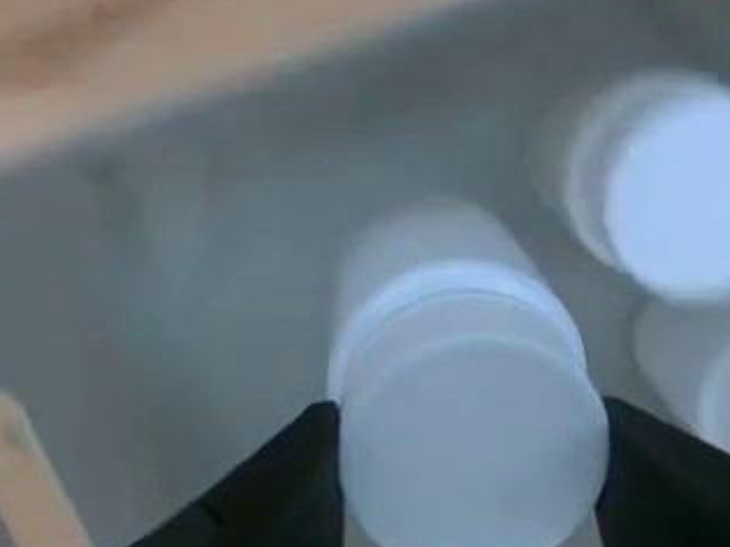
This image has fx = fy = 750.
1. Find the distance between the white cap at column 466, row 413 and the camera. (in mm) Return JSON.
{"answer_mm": 90}
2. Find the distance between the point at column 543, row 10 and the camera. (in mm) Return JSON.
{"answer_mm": 188}
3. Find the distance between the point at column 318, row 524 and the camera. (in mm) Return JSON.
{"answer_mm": 84}
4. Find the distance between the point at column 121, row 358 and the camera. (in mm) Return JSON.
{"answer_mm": 201}
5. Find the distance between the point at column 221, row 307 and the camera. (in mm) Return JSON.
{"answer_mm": 195}
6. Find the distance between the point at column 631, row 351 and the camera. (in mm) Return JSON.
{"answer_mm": 206}
